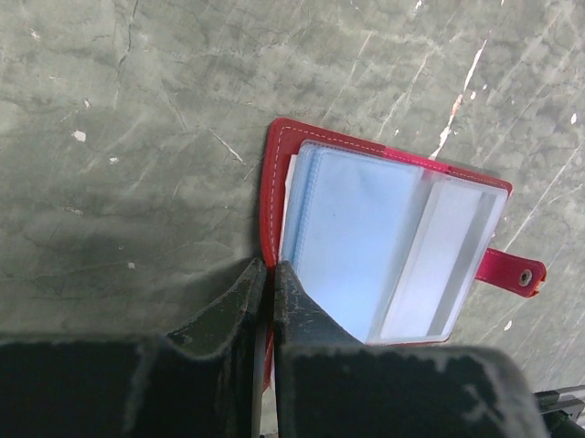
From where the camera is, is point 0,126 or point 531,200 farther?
point 531,200

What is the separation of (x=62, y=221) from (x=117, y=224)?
0.01 meters

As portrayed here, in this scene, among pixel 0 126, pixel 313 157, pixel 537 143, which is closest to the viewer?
pixel 0 126

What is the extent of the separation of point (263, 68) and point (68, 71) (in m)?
0.06

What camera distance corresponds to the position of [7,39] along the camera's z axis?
95mm

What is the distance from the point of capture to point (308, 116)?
14.8cm

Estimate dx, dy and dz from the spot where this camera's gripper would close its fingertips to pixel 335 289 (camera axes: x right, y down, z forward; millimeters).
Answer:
(27, 14, 30)

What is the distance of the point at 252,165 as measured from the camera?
0.14 m

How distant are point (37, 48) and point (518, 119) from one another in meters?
0.23

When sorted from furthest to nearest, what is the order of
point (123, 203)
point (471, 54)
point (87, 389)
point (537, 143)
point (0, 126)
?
point (537, 143) > point (471, 54) > point (123, 203) > point (0, 126) > point (87, 389)

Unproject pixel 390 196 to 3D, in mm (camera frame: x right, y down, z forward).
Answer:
(44, -10, 178)

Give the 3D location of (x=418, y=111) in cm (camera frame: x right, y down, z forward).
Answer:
(5.7, -4.8, 17.8)

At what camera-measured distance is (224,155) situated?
135 mm

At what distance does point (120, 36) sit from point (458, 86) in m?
0.15

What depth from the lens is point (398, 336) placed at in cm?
21.7

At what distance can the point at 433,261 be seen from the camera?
21.1 centimetres

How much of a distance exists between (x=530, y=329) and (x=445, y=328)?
15.4 centimetres

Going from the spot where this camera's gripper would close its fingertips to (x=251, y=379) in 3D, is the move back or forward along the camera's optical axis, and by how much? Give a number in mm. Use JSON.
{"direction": "back", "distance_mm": 63}

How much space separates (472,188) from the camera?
210 mm

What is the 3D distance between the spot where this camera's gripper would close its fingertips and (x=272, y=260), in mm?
7

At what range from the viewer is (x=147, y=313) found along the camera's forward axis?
14.0 cm

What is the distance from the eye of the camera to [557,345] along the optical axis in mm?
392

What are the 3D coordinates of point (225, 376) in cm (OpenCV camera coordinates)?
(-0.9, 2.0, 5.0)

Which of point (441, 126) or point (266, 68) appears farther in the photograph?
point (441, 126)

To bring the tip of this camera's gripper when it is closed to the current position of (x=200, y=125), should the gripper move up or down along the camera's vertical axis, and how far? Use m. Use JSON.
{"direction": "up", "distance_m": 0.049}

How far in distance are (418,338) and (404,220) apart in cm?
8.2

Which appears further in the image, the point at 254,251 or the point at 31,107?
the point at 254,251
